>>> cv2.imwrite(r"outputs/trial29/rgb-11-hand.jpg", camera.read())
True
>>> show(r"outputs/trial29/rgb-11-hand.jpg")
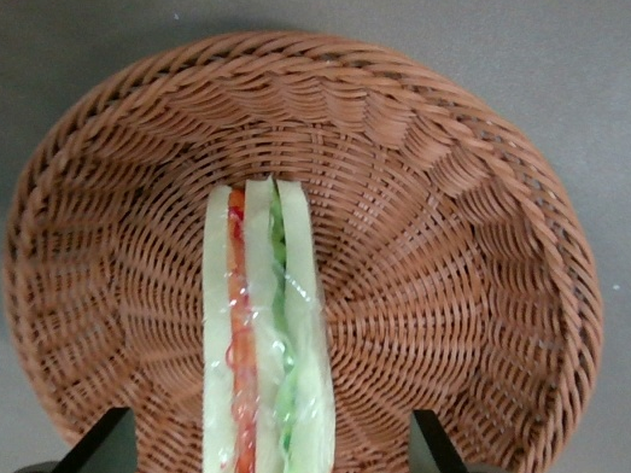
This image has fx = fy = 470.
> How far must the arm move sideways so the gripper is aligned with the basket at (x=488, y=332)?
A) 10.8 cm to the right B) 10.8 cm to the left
A
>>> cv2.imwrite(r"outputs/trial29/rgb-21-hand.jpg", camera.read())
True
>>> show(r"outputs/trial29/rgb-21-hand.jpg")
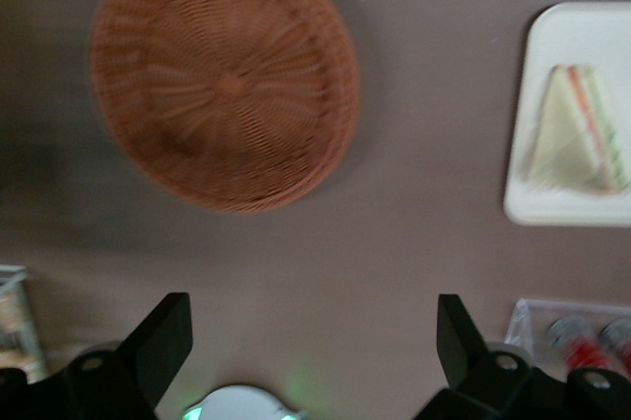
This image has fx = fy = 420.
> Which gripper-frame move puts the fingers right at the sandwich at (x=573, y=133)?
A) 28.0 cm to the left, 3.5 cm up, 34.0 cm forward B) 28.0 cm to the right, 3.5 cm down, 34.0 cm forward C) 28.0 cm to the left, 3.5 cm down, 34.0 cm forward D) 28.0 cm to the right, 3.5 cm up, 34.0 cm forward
D
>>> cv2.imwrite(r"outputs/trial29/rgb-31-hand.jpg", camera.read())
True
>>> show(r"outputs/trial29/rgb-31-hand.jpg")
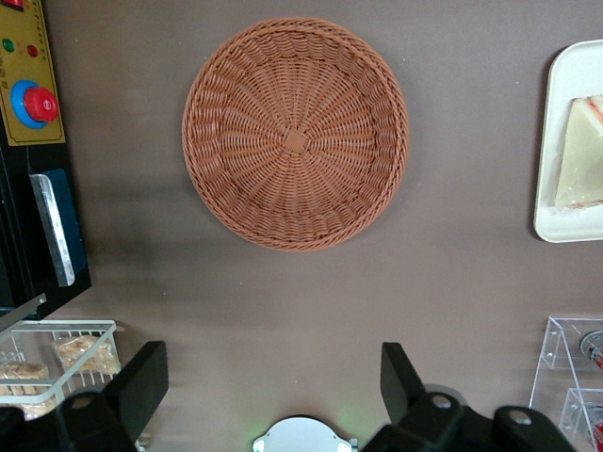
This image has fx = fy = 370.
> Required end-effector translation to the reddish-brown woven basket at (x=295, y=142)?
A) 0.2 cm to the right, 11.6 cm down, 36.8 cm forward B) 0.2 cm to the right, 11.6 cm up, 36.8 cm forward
B
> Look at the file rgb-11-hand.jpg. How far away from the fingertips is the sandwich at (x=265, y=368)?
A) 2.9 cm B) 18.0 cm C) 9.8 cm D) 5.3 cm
A
